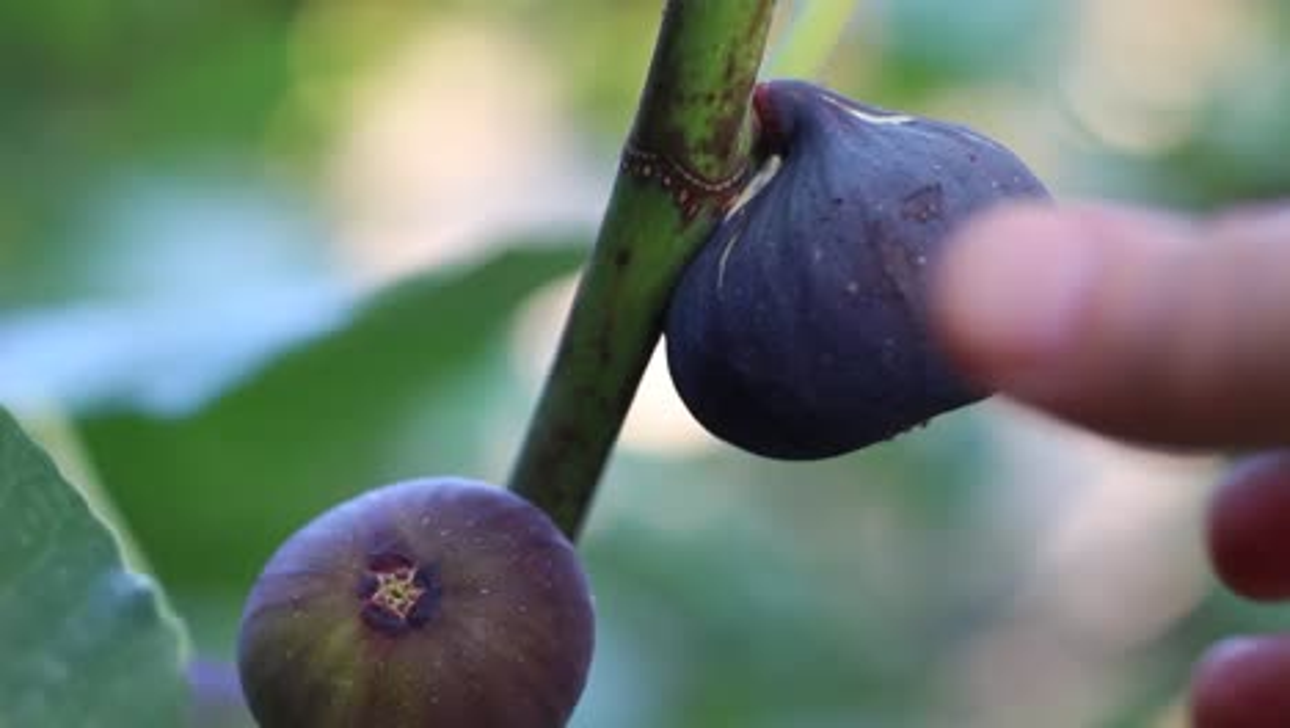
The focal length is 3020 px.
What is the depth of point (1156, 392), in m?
0.265
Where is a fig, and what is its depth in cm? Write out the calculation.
Pixel: (831, 277)
Endpoints: (745, 448), (910, 117)
Size in the image = sqrt((910 - 745)^2 + (448 - 117)^2) = 370 px
Actual size ≈ 4.2 cm
Depth = focal length * actual size / size in the image = 3020 * 4.2 / 370 = 34.3 cm
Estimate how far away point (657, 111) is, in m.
0.346
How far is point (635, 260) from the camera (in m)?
0.352
